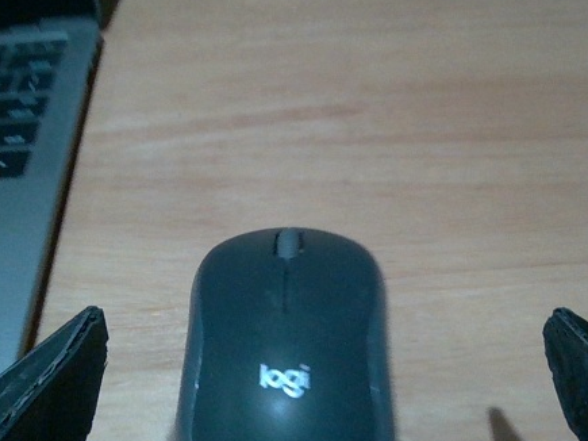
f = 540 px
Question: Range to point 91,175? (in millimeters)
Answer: roughly 229 millimeters

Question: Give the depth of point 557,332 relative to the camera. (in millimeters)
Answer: roughly 99 millimeters

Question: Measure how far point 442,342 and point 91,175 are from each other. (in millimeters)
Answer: roughly 157 millimeters

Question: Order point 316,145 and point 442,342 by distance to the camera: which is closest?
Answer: point 442,342

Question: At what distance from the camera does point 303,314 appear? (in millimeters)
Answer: roughly 139 millimeters

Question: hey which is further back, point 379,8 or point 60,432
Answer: point 379,8

